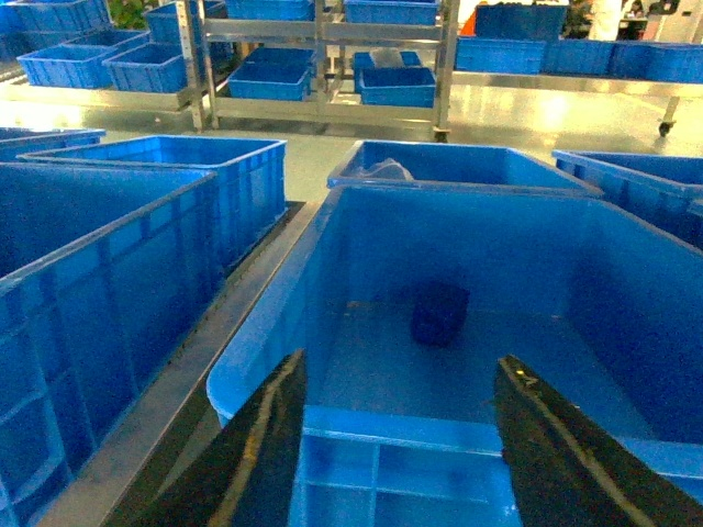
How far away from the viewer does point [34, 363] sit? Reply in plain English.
The distance between the lens and point [34, 363] is 27.2 cm.
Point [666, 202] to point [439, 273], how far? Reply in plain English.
The direct distance between point [666, 202] and point [439, 273] works out to 30.9 cm.
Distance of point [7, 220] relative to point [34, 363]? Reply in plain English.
Taking depth into account, point [34, 363] and point [7, 220] are 48.0 cm apart.
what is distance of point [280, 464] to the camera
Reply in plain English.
The camera sees point [280, 464] at a depth of 8.0 cm.
